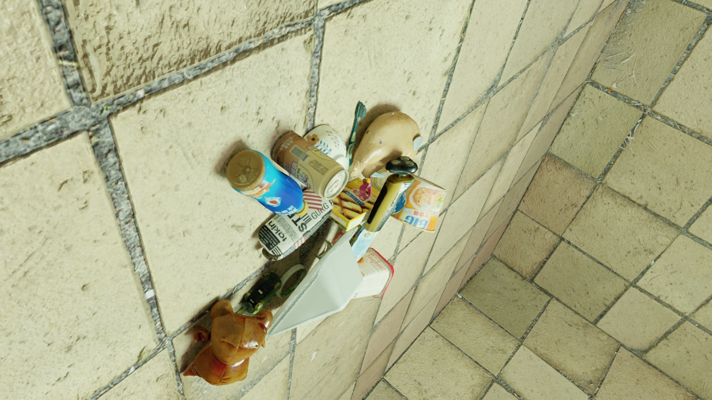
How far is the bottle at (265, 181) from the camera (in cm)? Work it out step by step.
Opposite edges: (229, 160), (304, 206)
Physical size ≈ 13.9 cm
Size in pixels = √((304 − 229)² + (206 − 160)²) = 88 px
Focal length ≈ 510 px
Distance from the camera = focal length × physical size / size in pixels = 510 × 13.9 / 88 = 80.6 cm
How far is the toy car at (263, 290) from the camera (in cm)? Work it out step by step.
Opposite edges: (278, 275), (244, 310)
Physical size ≈ 9.7 cm
Size in pixels = √((278 − 244)² + (310 − 275)²) = 49 px
Distance from the camera = focal length × physical size / size in pixels = 510 × 9.7 / 49 = 101.0 cm
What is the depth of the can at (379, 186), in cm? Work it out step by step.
Opposite edges: (374, 172), (402, 209)
Physical size ≈ 10.9 cm
Size in pixels = √((402 − 374)² + (209 − 172)²) = 46 px
Distance from the camera = focal length × physical size / size in pixels = 510 × 10.9 / 46 = 120.8 cm
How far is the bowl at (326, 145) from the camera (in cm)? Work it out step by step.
Opposite edges: (307, 132), (349, 165)
Physical size ≈ 9.3 cm
Size in pixels = √((349 − 307)² + (165 − 132)²) = 53 px
Distance from the camera = focal length × physical size / size in pixels = 510 × 9.3 / 53 = 89.5 cm
